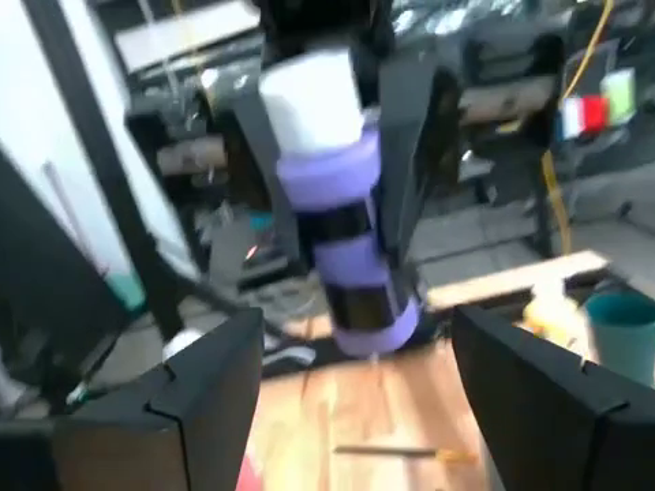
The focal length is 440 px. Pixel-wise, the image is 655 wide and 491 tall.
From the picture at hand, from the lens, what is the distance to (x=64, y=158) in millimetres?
3403

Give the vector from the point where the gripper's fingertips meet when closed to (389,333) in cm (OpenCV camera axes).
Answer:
(1.1, 1.1, 4.0)

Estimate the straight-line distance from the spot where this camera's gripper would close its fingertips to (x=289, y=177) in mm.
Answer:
47

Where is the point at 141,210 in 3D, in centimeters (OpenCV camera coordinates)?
(-27.4, -5.1, 64.6)

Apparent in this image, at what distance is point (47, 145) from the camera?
332.9cm

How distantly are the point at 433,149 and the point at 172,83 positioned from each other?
12.687ft

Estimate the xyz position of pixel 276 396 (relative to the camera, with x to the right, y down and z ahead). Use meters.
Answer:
(-0.082, 0.240, 0.704)

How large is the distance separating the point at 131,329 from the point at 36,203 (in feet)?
3.60

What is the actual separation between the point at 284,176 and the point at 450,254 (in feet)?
10.16

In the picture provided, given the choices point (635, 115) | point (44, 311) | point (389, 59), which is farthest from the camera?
point (44, 311)

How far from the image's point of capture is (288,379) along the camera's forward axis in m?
0.74

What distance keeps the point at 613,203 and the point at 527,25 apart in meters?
3.61

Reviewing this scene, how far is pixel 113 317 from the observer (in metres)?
3.27

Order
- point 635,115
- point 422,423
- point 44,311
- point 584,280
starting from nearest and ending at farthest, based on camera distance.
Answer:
point 422,423, point 584,280, point 635,115, point 44,311

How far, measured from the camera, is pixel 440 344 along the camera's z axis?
71.0 cm

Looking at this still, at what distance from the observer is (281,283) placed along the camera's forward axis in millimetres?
1144

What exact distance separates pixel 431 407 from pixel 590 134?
202.8 cm

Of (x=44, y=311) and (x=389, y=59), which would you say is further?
(x=44, y=311)

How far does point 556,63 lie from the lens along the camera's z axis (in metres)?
0.17

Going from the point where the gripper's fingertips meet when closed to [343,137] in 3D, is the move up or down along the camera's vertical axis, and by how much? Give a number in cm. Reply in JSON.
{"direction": "up", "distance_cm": 4.9}

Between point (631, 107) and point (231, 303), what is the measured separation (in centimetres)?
223.4

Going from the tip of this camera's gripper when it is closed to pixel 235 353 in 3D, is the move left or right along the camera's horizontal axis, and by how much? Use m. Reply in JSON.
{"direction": "left", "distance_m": 0.026}

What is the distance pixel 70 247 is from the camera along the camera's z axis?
3.05 meters

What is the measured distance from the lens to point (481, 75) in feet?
0.59

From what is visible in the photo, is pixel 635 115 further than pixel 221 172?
Yes

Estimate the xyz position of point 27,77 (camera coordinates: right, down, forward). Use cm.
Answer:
(-218.7, -122.9, 317.2)

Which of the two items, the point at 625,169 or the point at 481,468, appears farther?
the point at 625,169
